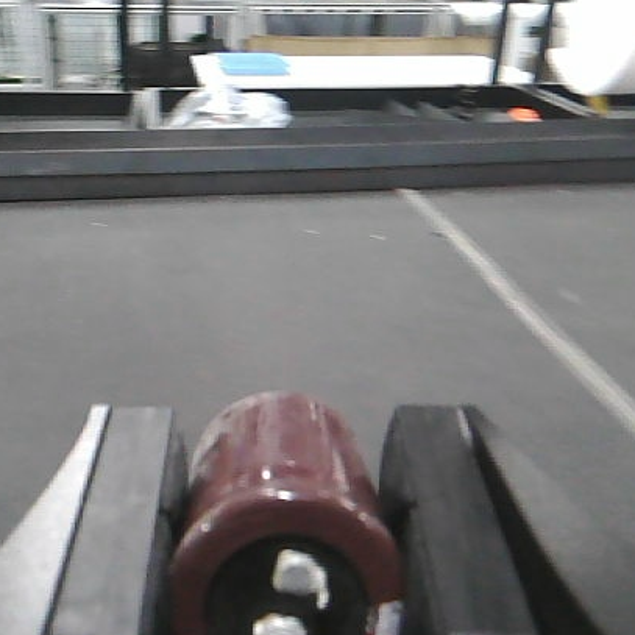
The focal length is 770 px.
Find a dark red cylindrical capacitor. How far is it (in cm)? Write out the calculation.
Position in the image: (287, 559)
Edges: (188, 522), (381, 522)
Span in the image = 381 − 188 = 193 px
Real span ≈ 2.3 cm
Depth = focal length × real span / span in the image = 770 × 2.3 / 193 = 9.2 cm
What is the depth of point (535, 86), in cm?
212.2
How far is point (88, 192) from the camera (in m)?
1.14
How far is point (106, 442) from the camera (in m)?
0.10
